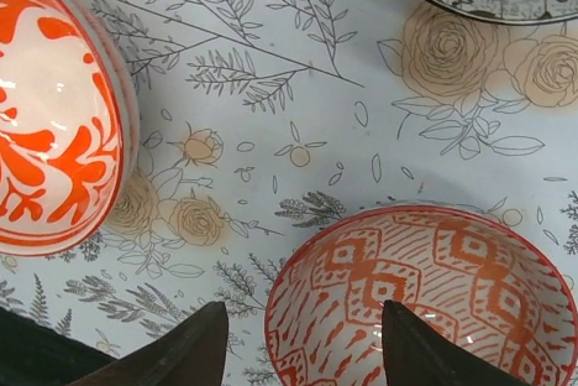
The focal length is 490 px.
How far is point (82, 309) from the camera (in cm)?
28.9
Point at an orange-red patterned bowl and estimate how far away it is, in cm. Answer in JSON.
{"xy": [462, 270], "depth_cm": 21.7}
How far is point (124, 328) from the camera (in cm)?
28.9
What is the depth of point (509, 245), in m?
0.177
